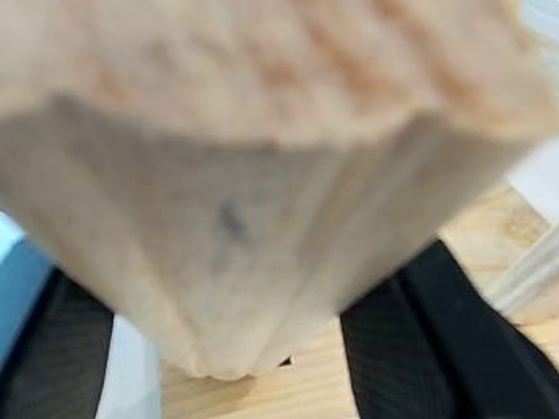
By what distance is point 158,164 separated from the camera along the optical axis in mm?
47

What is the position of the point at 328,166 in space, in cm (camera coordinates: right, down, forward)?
(0.5, -0.4, 5.0)

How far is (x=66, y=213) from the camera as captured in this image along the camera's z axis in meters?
0.053

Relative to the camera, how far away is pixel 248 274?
65 millimetres

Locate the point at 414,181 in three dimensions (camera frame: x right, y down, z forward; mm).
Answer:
(15, -3, 56)

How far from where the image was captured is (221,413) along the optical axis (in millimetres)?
234

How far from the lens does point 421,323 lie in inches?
2.58

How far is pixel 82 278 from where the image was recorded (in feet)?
0.214

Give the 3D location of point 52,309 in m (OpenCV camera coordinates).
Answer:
(-0.030, 0.014, 0.061)

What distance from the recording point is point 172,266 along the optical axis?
6.1 centimetres

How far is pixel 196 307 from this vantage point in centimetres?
7.3

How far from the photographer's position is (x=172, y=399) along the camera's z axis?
24.0cm

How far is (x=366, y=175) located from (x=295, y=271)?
0.019 meters
